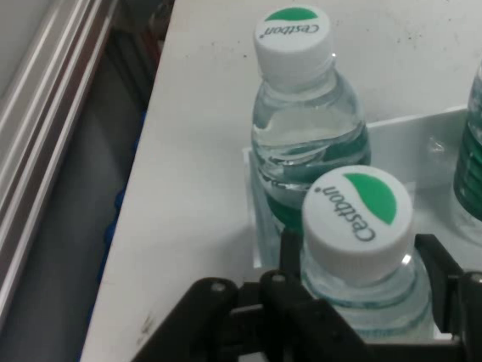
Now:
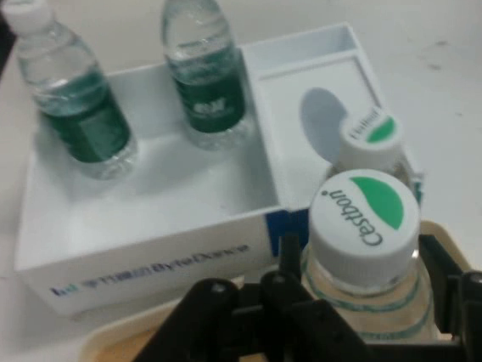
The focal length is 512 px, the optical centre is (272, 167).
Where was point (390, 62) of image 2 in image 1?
out of view
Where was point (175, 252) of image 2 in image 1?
out of view
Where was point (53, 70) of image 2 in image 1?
[316, 140]
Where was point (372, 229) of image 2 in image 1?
moved
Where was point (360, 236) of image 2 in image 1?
moved
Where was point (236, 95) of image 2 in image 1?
out of view
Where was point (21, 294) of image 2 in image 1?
out of view
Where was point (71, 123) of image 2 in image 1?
hidden
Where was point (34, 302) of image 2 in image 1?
out of view
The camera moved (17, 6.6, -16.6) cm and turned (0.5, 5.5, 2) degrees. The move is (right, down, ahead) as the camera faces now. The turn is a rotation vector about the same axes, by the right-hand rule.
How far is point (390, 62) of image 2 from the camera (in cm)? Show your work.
Match in image 1: out of view, so can't triangulate
Depth ≈ 57.2 cm
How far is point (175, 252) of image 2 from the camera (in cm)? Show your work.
Match in image 1: out of view, so can't triangulate
Depth ≈ 38.2 cm
